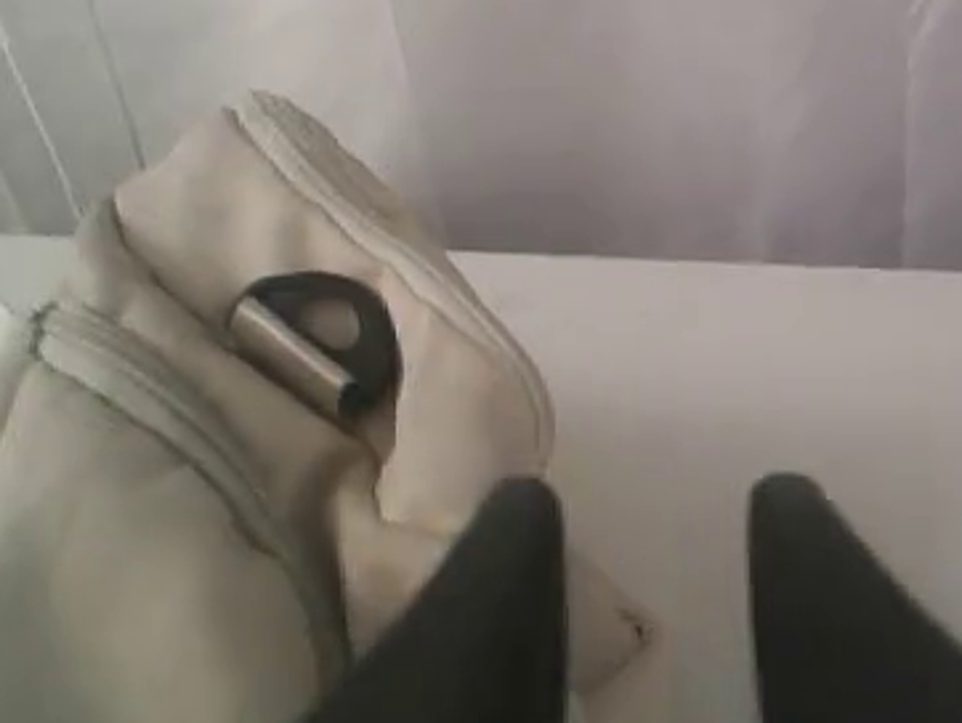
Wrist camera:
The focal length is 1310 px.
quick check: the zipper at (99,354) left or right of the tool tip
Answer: For the zipper at (99,354), it's left.
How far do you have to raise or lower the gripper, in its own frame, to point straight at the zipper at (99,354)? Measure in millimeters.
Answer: Go 63 millimeters down.
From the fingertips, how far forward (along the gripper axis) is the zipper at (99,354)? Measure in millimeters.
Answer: About 184 millimeters along the axis.
